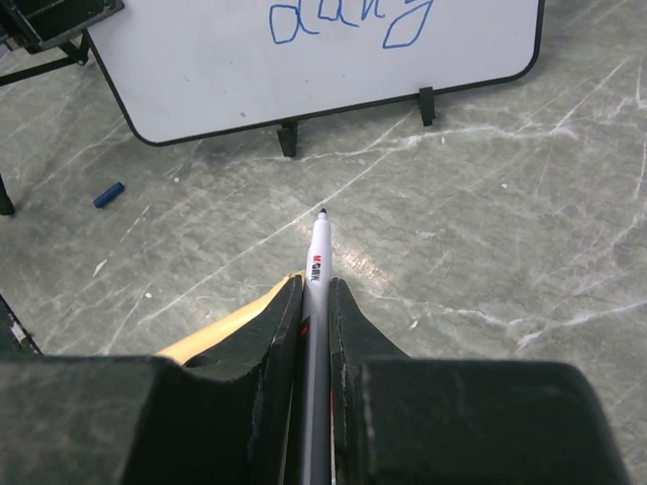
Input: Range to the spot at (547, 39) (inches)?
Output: 15.9 inches.
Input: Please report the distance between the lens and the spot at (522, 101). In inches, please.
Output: Looks like 15.3 inches.
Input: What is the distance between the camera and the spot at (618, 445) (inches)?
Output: Somewhere near 11.1 inches.
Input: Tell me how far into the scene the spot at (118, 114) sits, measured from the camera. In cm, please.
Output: 55.7 centimeters from the camera.
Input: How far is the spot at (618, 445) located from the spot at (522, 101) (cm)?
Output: About 30.4 centimeters, straight-line.
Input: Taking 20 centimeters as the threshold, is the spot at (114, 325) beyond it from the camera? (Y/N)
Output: Y
